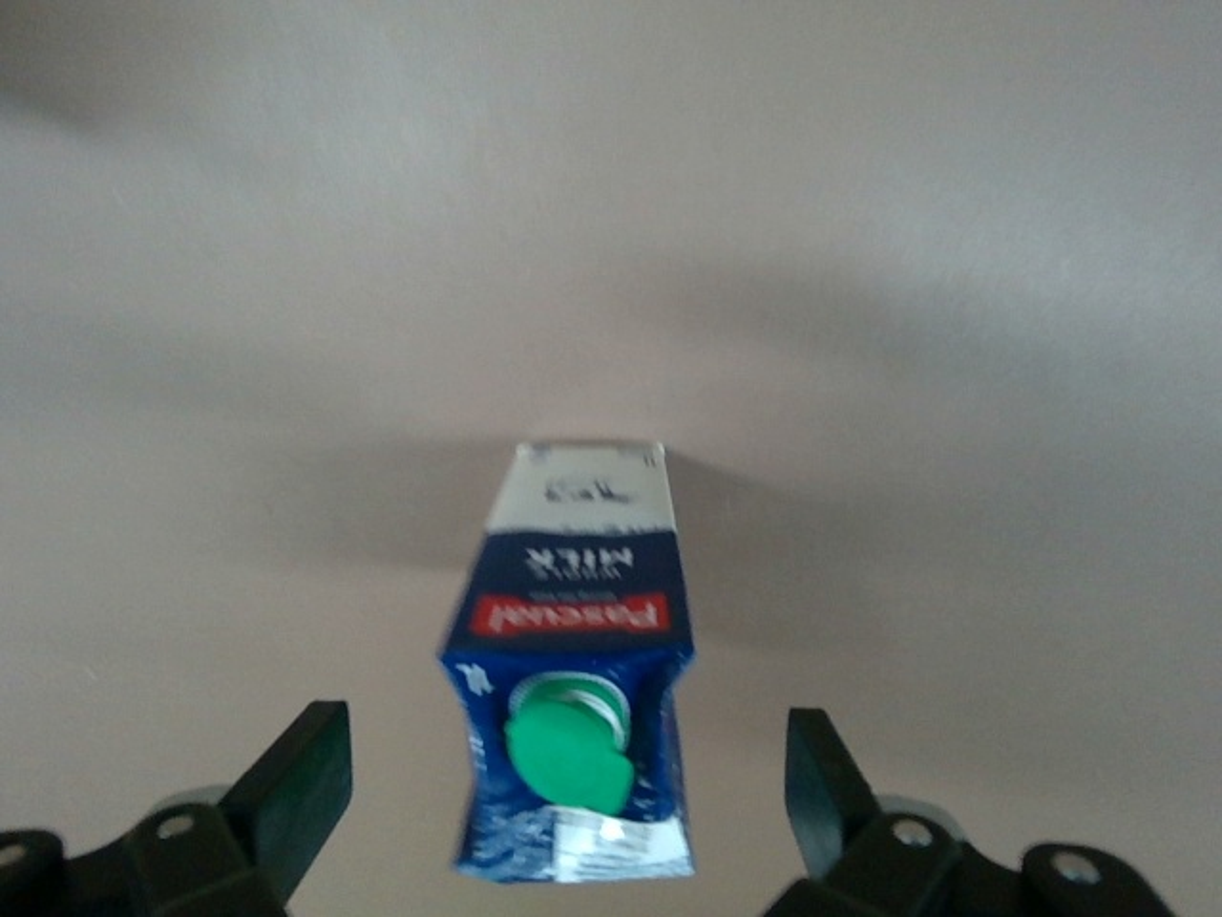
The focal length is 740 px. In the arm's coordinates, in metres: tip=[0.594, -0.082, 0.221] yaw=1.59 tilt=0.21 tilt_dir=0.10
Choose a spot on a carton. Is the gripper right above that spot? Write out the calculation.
Carton: pixel (575, 669)
Where the gripper would land: (577, 638)
Gap right in the picture: about 0.000 m
Gap up in the picture: about -0.004 m
Picture right, in the arm's axes = (cos(yaw), sin(yaw)) = (cos(1.59), sin(1.59)) = (-0.019, 1.000)
Picture up, in the arm's axes = (-sin(yaw), cos(yaw)) = (-1.000, -0.019)
Move = gap right * picture right + gap up * picture up = 0.000 * (-0.019, 1.000) + (-0.004) * (-1.000, -0.019) = (0.004, 0.000) m
Target = tip + move = (0.594, -0.082) + (0.004, 0.000) = (0.598, -0.082) m
Distance to move = sqrt(0.004^2 + 0.000^2) = 0.004 m
Lined up (within 0.02 m)? 0.004 < 0.02, so yes
